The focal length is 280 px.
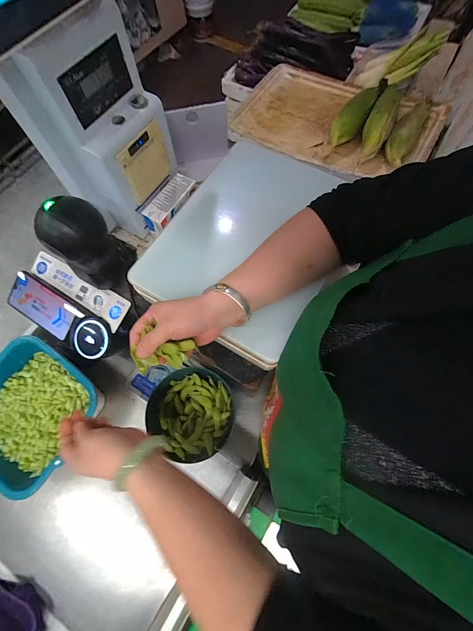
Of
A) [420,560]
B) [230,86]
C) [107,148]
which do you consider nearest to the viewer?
[420,560]

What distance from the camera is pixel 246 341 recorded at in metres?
0.380

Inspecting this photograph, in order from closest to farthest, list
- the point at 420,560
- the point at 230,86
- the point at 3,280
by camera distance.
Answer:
the point at 420,560 < the point at 230,86 < the point at 3,280

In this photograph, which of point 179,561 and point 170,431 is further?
point 170,431

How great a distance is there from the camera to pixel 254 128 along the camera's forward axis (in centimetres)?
81.4

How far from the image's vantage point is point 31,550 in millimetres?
531

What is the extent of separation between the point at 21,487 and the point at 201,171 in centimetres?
70.8

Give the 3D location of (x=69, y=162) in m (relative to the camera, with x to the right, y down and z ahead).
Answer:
(-0.243, -0.223, 0.408)

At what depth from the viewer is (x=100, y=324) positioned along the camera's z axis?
0.504 m

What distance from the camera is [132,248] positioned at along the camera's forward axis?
1.737 feet

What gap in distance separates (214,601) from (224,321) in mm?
263

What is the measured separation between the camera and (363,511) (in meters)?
0.178

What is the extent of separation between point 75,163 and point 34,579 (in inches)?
28.64

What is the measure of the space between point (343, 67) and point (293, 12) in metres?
0.372

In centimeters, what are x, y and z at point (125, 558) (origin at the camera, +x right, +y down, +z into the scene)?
(-20.2, 44.3, 51.2)

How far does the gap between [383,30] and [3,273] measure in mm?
2343

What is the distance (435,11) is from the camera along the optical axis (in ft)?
4.106

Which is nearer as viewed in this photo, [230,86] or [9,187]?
[230,86]

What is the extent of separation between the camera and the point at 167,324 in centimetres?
32.3

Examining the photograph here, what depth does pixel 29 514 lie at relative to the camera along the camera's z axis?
0.550 meters

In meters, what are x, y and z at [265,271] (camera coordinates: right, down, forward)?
(0.036, -0.055, 0.349)

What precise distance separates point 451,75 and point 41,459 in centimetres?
132.5

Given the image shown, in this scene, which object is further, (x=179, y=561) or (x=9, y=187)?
(x=9, y=187)
